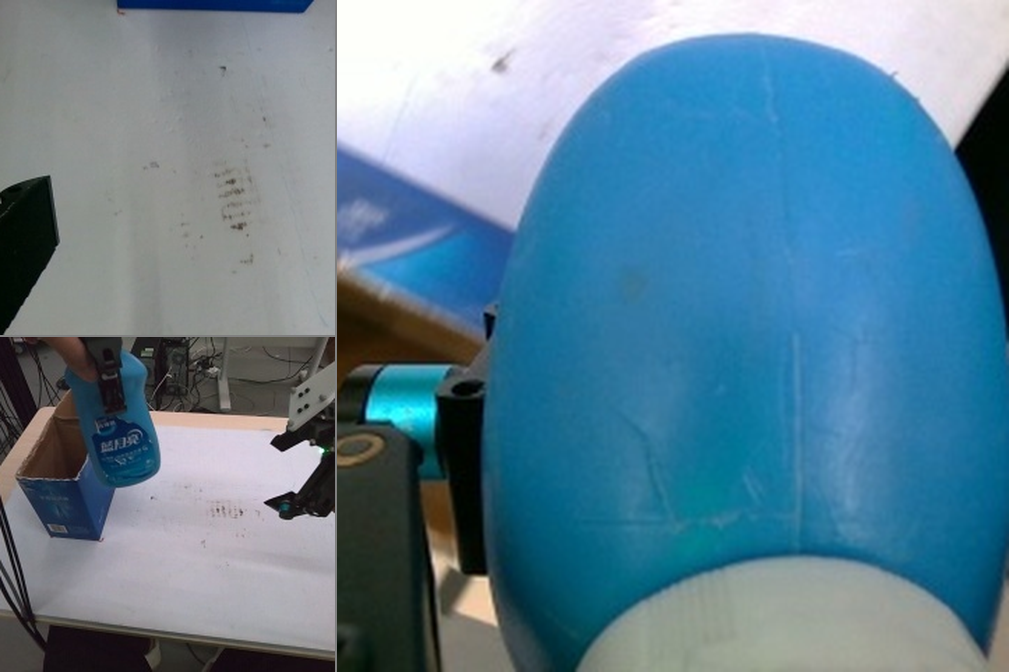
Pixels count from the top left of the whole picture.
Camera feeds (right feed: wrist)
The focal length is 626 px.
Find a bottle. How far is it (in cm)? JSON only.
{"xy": [743, 314], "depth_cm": 6.4}
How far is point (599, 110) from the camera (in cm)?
8.0
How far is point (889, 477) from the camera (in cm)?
6.1
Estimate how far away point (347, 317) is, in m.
0.381
